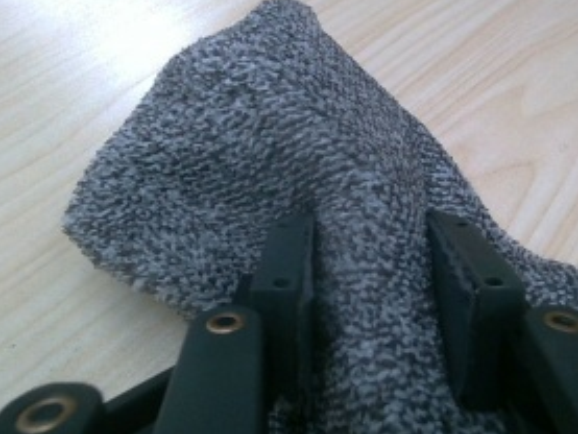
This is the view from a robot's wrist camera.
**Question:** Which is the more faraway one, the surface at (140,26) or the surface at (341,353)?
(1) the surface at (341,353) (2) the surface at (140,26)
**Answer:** (2) the surface at (140,26)

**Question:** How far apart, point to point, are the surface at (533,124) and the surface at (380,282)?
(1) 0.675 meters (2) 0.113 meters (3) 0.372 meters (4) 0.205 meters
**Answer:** (2) 0.113 meters

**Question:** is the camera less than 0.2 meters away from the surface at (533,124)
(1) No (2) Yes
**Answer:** (2) Yes

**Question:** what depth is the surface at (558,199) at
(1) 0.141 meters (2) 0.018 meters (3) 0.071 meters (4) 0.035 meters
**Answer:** (1) 0.141 meters

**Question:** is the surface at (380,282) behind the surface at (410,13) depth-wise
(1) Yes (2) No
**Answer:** (2) No

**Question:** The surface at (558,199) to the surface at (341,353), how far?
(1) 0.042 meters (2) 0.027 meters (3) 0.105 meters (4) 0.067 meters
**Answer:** (3) 0.105 meters

